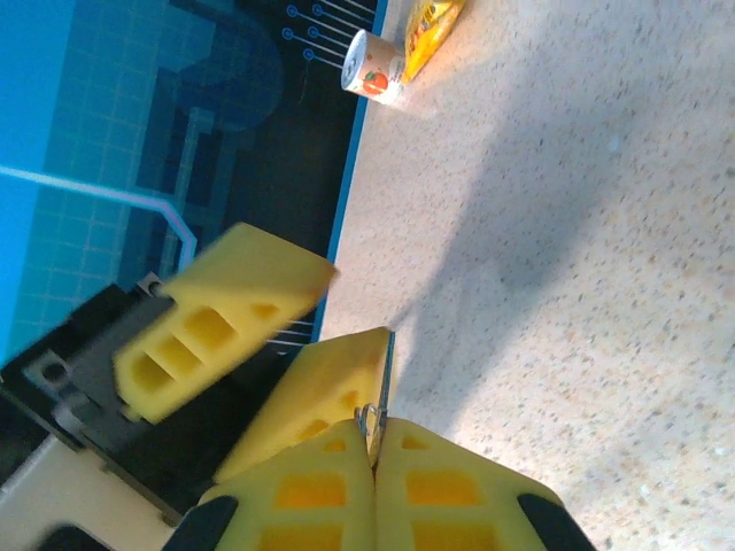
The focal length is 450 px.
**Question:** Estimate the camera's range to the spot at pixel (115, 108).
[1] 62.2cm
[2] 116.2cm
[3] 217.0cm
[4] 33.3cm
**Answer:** 1

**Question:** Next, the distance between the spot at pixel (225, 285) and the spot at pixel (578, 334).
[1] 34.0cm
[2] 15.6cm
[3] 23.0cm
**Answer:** 3

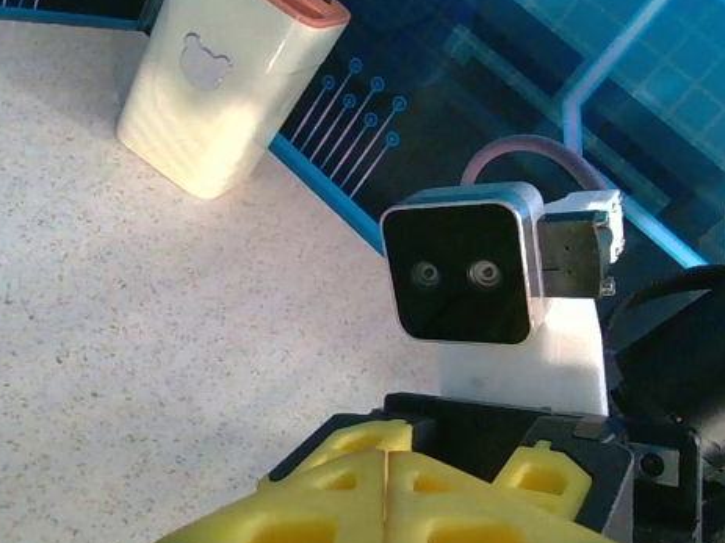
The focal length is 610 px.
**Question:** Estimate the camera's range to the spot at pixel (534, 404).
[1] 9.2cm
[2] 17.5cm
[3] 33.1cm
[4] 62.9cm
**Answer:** 2

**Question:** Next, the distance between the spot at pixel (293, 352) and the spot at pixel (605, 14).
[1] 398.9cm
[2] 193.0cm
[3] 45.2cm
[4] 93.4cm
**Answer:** 3

